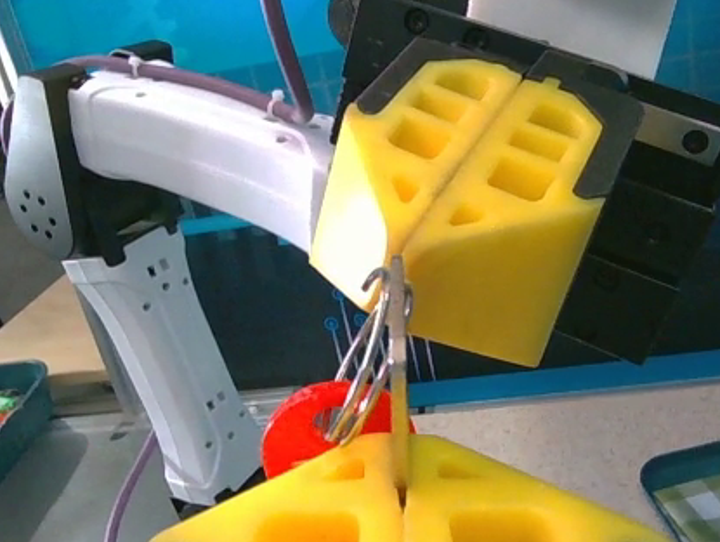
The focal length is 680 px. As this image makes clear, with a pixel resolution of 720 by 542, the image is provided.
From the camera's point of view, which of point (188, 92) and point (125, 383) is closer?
point (188, 92)

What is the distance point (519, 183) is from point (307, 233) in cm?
20.3

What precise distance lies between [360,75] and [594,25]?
6.1cm

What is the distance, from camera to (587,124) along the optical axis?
131 mm

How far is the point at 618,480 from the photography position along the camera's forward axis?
2.062ft

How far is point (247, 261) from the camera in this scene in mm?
813

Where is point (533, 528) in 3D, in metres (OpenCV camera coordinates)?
(0.018, 0.027, 0.073)

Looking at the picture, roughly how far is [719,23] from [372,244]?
67.4 centimetres

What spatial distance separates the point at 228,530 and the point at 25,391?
0.98 m

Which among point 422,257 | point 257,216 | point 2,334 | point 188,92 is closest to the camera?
point 422,257

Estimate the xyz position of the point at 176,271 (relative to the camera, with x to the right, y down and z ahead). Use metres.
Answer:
(-0.125, 0.000, 0.471)

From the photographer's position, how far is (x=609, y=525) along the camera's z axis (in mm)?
68

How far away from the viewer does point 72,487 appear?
0.79m

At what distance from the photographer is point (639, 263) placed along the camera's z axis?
16.6 cm

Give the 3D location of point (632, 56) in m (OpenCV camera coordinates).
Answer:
(0.069, -0.054, 0.165)

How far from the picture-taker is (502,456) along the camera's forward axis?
2.271 ft

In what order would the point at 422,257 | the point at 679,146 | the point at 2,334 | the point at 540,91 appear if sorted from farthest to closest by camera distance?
1. the point at 2,334
2. the point at 679,146
3. the point at 540,91
4. the point at 422,257

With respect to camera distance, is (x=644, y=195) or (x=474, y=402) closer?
(x=644, y=195)

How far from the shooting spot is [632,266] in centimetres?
16.7

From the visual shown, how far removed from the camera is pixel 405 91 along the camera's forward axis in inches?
5.22

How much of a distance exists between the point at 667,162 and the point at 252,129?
215 mm

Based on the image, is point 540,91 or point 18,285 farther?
point 18,285

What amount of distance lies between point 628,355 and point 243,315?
0.71 m
